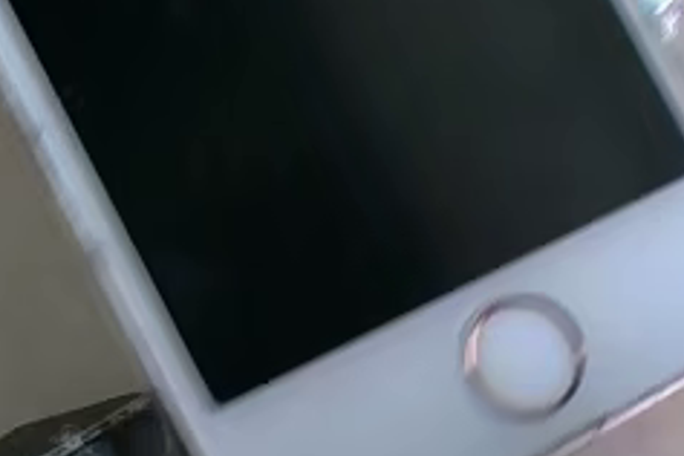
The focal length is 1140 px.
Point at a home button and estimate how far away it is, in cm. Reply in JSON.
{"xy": [526, 359], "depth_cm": 9.9}
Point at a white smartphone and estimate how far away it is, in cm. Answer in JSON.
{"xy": [431, 243], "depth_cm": 9.9}
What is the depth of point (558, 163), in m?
0.10
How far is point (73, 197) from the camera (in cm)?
9.0
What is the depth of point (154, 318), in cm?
9.0
